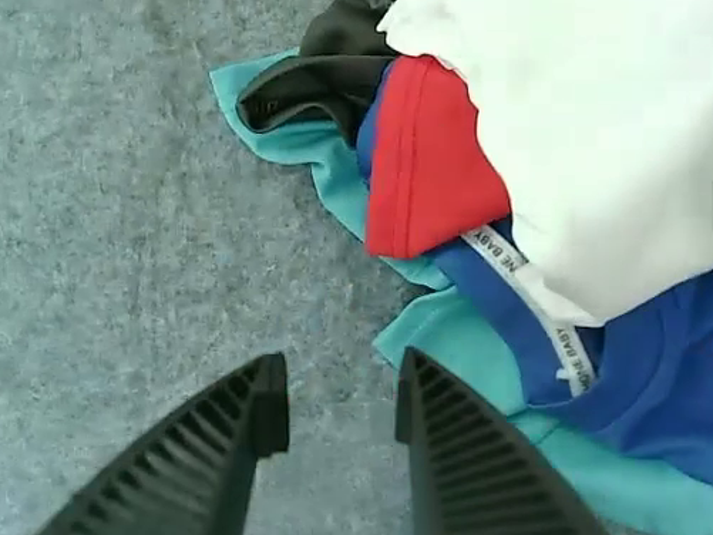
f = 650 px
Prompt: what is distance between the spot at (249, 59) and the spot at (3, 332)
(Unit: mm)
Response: 141 mm

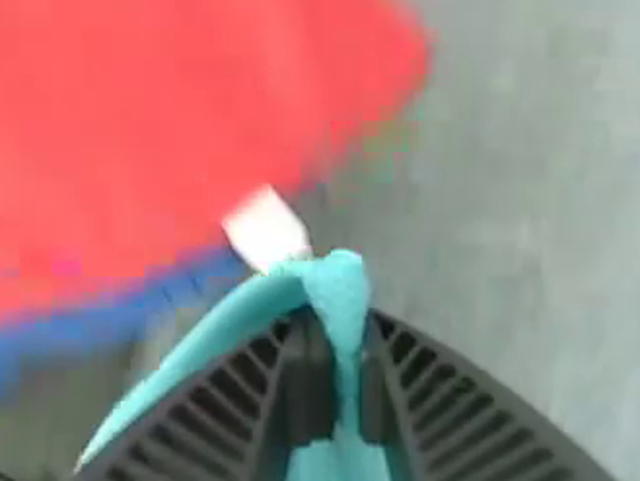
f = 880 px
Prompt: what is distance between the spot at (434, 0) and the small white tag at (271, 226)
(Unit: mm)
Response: 72 mm

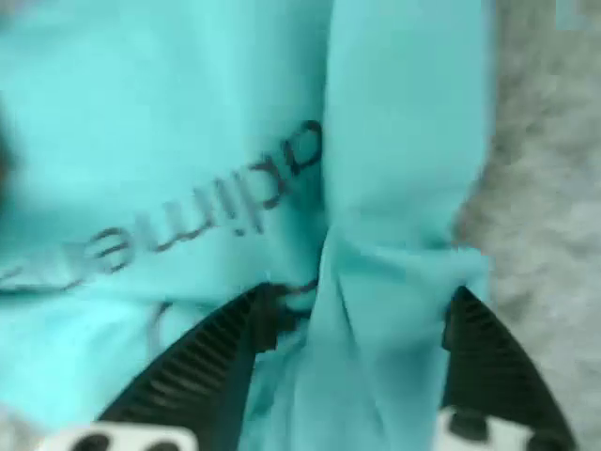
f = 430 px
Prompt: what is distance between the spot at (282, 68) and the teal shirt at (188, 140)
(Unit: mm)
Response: 34 mm

